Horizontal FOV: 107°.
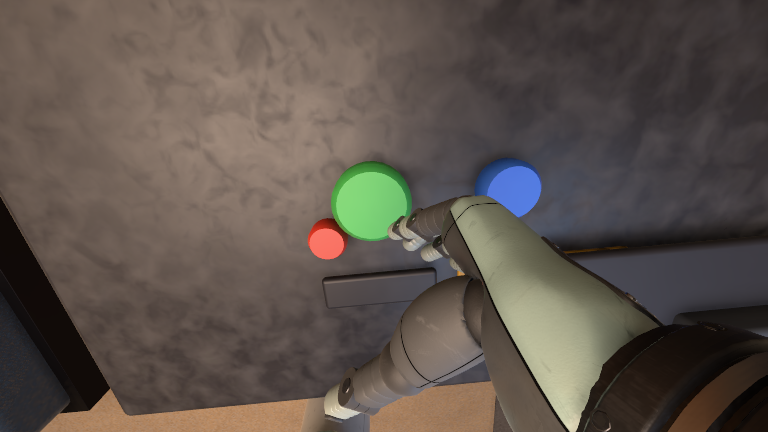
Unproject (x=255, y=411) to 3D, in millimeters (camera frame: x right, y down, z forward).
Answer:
(-695, 1057, 1547)

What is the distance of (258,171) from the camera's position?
1.140 ft

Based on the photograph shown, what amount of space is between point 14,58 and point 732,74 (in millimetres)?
787

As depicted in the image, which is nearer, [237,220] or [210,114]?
[210,114]

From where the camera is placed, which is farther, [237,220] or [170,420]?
[170,420]

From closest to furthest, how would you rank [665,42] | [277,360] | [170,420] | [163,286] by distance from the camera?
[665,42] < [163,286] < [277,360] < [170,420]

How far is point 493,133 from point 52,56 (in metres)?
0.483

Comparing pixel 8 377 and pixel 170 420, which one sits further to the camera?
pixel 170 420

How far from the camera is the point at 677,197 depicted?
382mm

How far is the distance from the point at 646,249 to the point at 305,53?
480 millimetres

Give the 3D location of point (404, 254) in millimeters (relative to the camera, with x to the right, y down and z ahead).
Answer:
(28, 53, 395)

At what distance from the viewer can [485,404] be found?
5.255 feet

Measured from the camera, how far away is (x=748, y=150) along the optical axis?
1.192ft

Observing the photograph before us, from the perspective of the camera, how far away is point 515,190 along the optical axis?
0.340 meters

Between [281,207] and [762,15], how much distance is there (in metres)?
0.583

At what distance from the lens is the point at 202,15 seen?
291 mm

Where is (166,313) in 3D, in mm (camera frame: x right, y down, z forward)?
(-314, 141, 413)

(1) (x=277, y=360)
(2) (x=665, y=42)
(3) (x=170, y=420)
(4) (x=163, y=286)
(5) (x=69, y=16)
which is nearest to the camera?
(5) (x=69, y=16)

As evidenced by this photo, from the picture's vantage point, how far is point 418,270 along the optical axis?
0.394m

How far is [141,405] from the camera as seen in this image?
1.551ft

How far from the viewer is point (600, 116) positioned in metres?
0.341

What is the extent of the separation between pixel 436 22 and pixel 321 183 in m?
0.217

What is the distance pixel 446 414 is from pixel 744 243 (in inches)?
65.29
